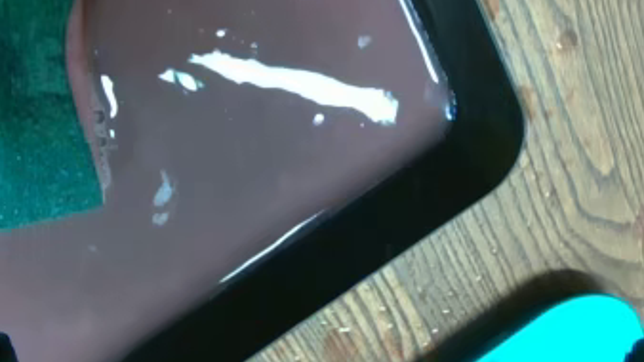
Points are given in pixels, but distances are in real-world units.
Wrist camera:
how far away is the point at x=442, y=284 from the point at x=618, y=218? My estimate is 0.101 m.
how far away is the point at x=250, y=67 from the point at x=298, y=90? My estimate is 0.021 m.
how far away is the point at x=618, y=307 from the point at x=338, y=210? My estimate is 0.165 m.
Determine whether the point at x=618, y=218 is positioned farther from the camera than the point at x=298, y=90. Yes.
